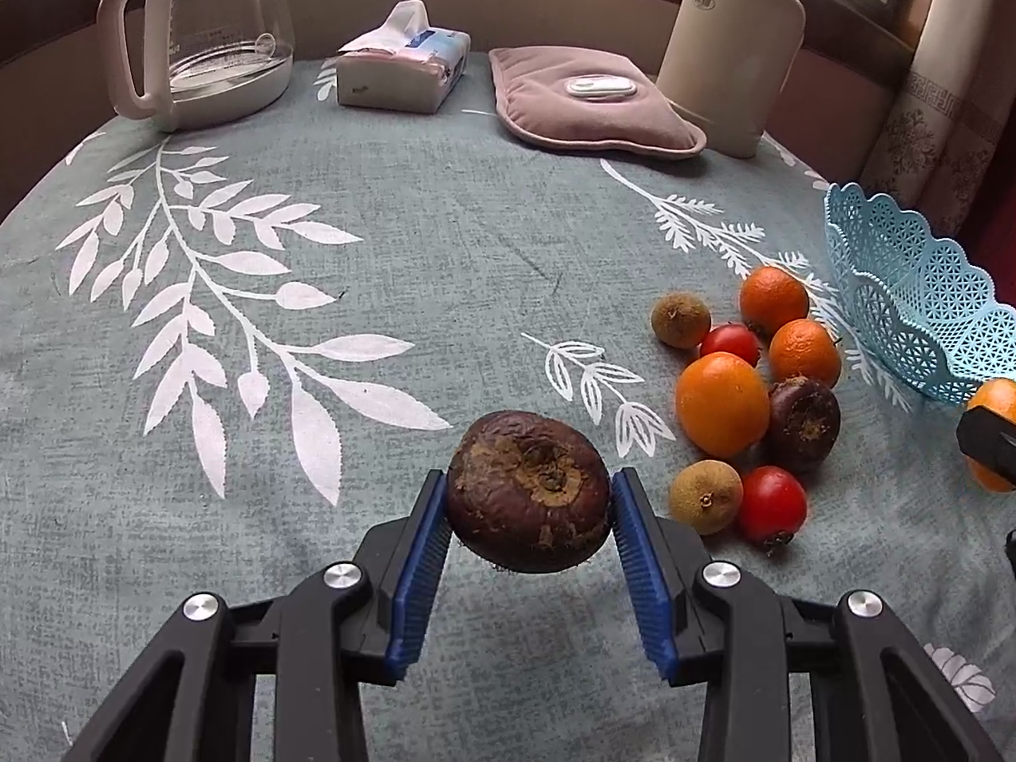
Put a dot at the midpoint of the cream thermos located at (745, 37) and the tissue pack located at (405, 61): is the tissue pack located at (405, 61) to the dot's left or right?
left
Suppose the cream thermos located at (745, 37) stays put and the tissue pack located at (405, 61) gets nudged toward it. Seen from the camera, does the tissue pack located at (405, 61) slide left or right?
right
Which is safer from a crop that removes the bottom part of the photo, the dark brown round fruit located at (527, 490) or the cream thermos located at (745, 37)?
the cream thermos
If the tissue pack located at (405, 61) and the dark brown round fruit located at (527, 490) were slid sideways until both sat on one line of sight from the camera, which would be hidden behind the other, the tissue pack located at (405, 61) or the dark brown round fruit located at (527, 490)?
the tissue pack
